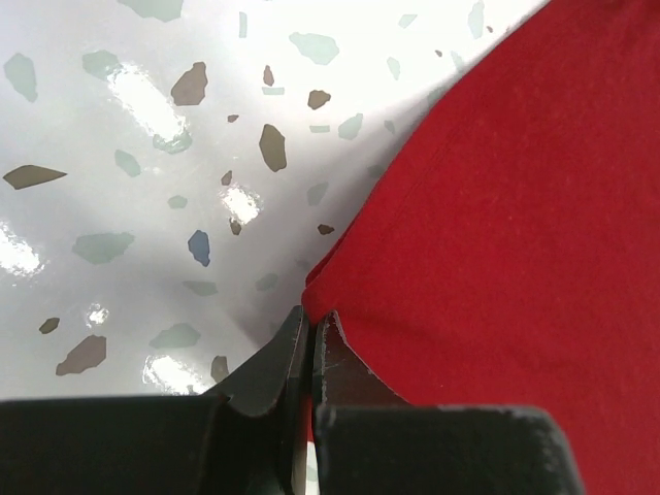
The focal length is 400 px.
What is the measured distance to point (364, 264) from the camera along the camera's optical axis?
0.676 feet

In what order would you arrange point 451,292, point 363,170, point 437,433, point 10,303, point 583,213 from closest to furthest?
point 437,433 < point 10,303 < point 363,170 < point 451,292 < point 583,213

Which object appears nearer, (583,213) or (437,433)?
(437,433)

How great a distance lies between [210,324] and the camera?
182 millimetres

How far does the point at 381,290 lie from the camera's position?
212mm

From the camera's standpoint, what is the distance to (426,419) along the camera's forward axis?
0.032m

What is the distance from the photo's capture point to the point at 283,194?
19.0 cm

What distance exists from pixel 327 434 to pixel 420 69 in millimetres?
220

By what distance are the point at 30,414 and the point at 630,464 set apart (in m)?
0.382

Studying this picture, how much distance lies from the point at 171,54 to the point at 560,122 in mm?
218

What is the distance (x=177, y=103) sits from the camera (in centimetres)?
16.6

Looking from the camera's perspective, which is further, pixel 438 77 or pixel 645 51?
pixel 645 51

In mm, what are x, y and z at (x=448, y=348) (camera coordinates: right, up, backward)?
(64, -56, -230)

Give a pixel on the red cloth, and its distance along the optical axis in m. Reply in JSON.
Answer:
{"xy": [485, 206], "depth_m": 0.231}

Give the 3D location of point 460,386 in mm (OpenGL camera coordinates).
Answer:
(73, -80, -236)

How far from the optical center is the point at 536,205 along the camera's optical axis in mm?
243

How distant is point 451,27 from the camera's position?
8.71 inches

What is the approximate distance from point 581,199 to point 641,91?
8.7 centimetres
